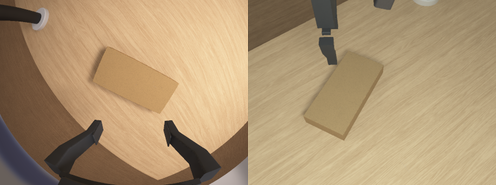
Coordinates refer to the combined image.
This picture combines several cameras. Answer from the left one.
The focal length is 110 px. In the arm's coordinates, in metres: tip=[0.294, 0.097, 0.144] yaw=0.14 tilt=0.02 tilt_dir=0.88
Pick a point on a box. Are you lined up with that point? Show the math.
Box: at (134, 80)
Where the gripper would land: (135, 87)
Gap right in the image ≈ -0.002 m
Gap up in the image ≈ 0.019 m
Image right, in the arm's axes = (cos(yaw), sin(yaw)) = (cos(0.14), sin(0.14)) = (0.990, 0.140)
Image up, in the arm's axes = (-sin(yaw), cos(yaw)) = (-0.140, 0.990)
Move = gap right · image right + gap up · image up = -0.002 · (0.990, 0.140) + 0.019 · (-0.140, 0.990) = (-0.005, 0.019) m
New position = tip + move = (0.294, 0.097) + (-0.005, 0.019) = (0.289, 0.116) m
Distance to move = √((-0.005)² + 0.019²) = 0.01965 m
Lined up (within 0.02 m)? 0.01965 < 0.02, so yes
